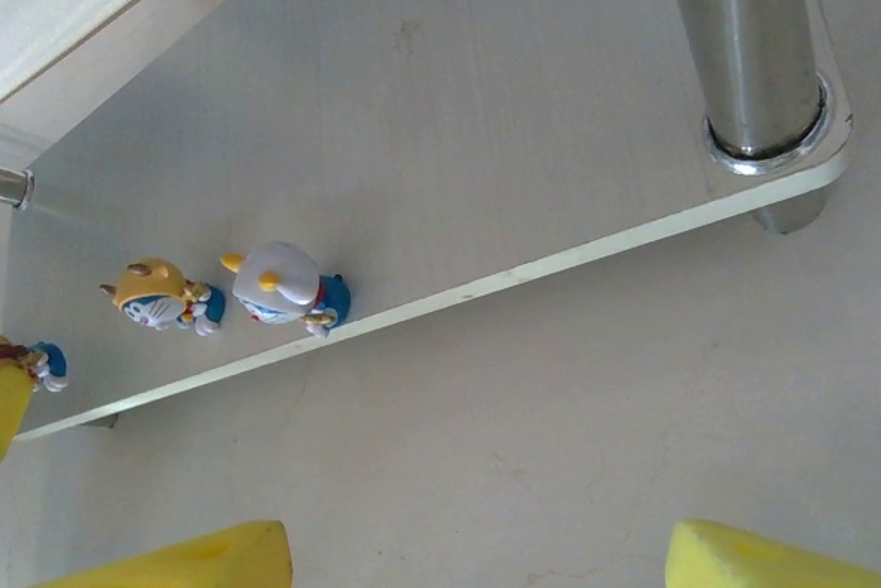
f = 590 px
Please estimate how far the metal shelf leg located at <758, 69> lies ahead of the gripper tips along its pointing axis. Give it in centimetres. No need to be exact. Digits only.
7
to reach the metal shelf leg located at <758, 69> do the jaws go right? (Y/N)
Y
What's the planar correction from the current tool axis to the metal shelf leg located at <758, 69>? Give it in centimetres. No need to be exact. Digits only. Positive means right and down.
[6, -7]
